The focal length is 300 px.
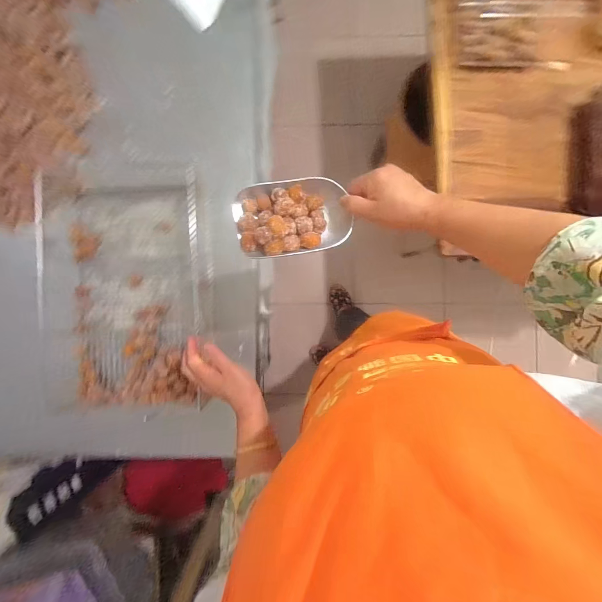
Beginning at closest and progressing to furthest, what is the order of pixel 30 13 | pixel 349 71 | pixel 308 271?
pixel 30 13
pixel 349 71
pixel 308 271

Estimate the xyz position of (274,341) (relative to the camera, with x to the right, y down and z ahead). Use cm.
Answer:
(-14.9, 23.1, 171.3)

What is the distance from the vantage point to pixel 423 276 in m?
1.323

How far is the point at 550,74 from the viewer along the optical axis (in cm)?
65.9

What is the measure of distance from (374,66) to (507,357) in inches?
50.44

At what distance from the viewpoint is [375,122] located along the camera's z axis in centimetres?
127.7

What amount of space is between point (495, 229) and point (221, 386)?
16.25 inches

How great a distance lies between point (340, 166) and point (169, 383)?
1097mm

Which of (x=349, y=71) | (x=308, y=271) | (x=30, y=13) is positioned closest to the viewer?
(x=30, y=13)

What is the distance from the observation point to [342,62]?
1169mm

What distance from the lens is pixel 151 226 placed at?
654 mm

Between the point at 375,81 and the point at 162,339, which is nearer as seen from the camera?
the point at 162,339

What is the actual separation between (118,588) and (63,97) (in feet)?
3.596

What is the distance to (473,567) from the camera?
11.9 cm

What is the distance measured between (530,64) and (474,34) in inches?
5.53

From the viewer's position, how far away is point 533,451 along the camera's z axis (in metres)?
0.150

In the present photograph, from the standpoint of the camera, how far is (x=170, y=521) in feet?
3.015

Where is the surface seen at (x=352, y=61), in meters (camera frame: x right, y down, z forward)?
(0.200, -0.936, 1.172)

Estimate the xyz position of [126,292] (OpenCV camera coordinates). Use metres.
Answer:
(-0.386, -0.019, 0.663)

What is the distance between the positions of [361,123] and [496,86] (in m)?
0.683

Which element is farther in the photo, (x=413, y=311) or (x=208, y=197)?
(x=413, y=311)

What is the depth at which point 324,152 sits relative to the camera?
1350mm

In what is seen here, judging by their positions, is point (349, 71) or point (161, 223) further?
point (349, 71)
